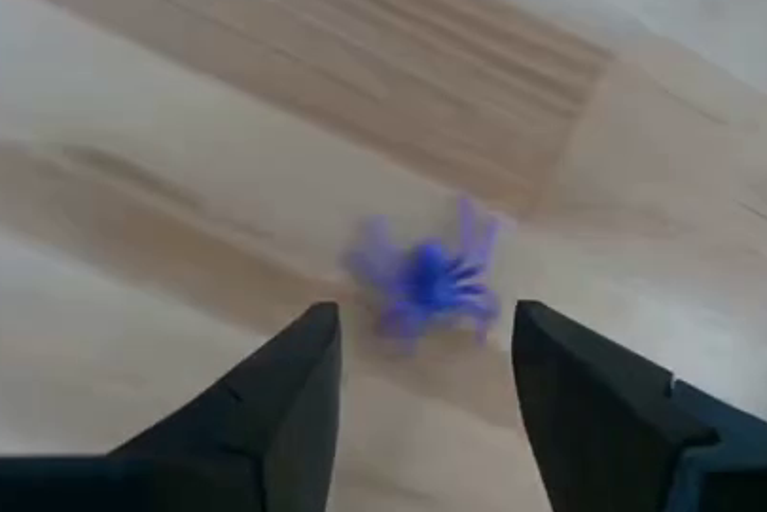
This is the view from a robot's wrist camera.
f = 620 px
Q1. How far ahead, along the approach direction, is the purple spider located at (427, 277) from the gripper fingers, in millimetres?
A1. 20 millimetres.

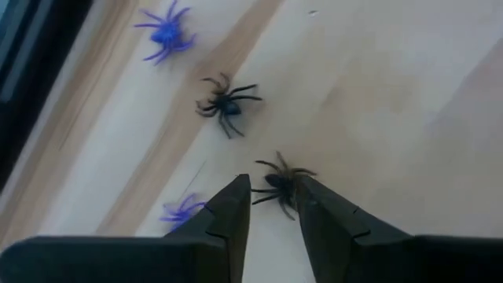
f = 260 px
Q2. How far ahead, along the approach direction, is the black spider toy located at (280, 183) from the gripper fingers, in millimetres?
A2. 16 millimetres.

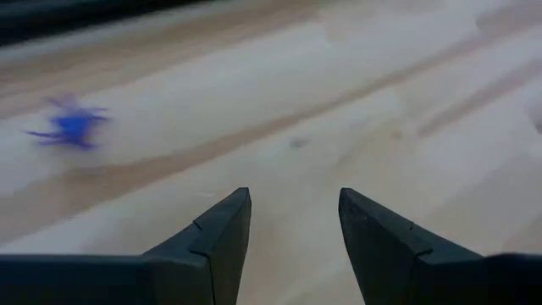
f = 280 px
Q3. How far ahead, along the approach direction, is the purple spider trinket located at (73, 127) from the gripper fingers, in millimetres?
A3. 39 millimetres.

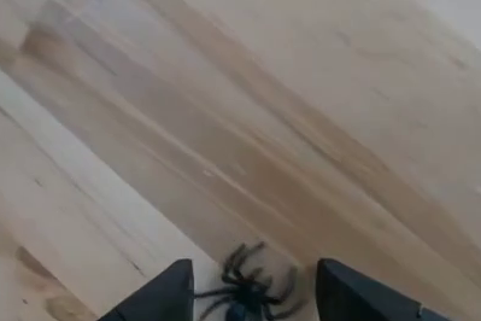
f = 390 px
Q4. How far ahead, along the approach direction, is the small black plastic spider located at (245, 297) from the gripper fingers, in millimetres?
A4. 7 millimetres.

